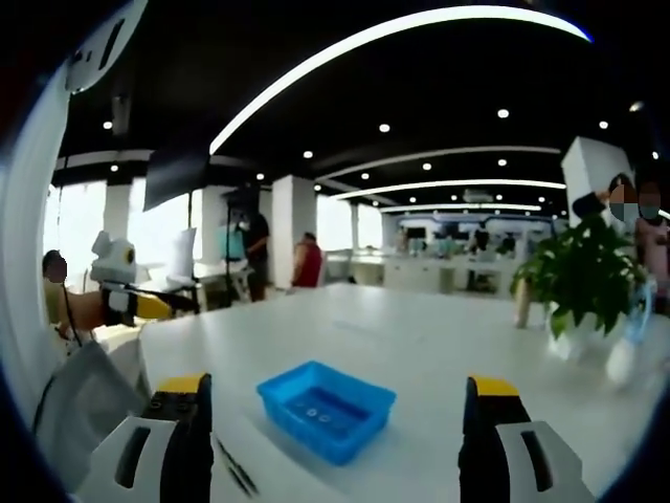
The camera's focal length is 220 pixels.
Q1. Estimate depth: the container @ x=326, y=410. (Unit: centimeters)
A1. Maybe 29.7 cm.

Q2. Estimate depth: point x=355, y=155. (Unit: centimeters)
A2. Maybe 330.3 cm.

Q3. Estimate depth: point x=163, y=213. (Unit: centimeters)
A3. Maybe 292.8 cm.

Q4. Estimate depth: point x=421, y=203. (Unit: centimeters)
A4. Maybe 511.3 cm.

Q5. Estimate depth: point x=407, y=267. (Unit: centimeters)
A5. Maybe 263.3 cm.

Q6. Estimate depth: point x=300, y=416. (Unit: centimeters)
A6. Maybe 28.0 cm.

